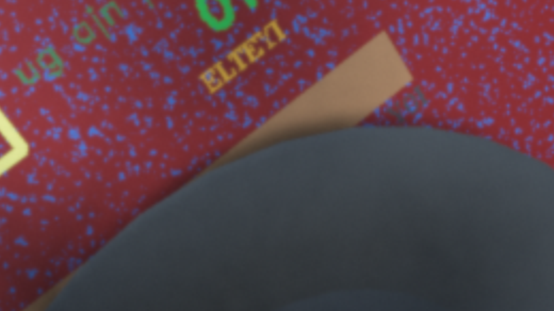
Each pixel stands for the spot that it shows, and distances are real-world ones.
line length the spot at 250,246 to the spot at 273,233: 7 mm
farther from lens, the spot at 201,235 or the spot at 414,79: the spot at 414,79
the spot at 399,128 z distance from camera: 224 mm
